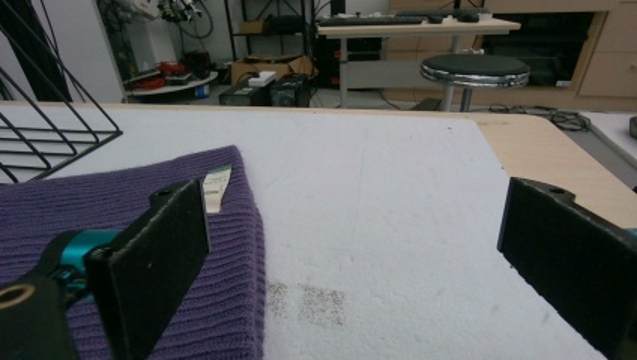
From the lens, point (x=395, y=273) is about 186mm away.
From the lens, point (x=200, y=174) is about 258mm away.
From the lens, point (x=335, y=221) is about 230mm away.
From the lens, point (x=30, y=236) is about 197mm away.
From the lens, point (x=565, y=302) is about 73mm away.
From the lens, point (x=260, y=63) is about 2597mm away.
